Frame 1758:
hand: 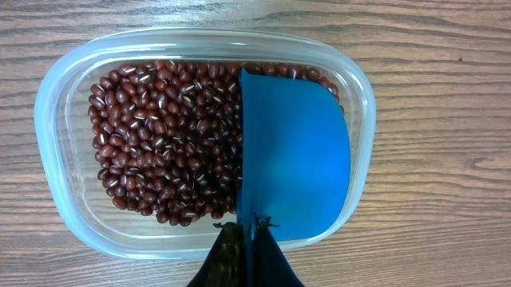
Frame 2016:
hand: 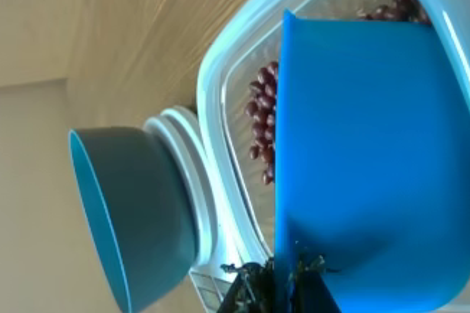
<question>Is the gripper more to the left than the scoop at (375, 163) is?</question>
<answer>Yes.</answer>
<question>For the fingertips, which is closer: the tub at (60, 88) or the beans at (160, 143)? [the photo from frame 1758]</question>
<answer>The beans.</answer>
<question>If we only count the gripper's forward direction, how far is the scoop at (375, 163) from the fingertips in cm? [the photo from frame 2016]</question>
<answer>About 1.8 cm.</answer>
